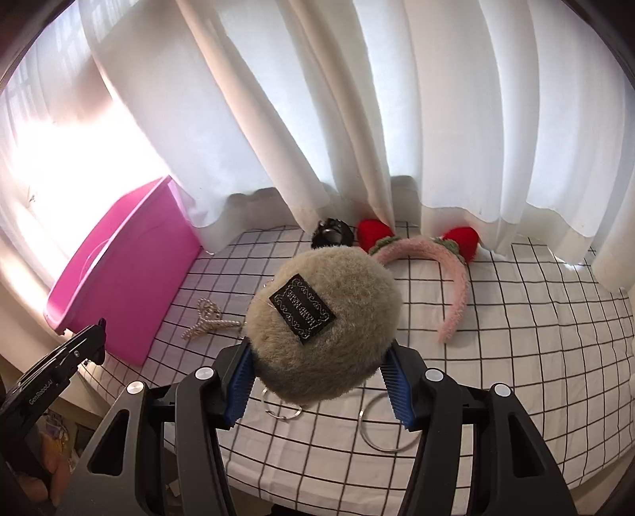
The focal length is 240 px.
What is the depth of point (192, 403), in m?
0.059
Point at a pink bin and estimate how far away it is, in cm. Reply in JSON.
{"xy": [123, 273], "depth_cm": 30.4}
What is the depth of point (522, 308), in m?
0.247
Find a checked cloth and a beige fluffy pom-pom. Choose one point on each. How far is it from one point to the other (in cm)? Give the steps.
Checked cloth: at (515, 317), depth ≈ 24.4 cm
Beige fluffy pom-pom: at (321, 322), depth ≈ 8.9 cm
Gap across the image ≈ 27.2 cm
Depth gap = 24.4 - 8.9 = 15.5 cm
Total distance = √(gap across the image² + depth gap²) = √(27.2² + 15.5²) = 31.3 cm
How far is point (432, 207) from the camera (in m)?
0.316
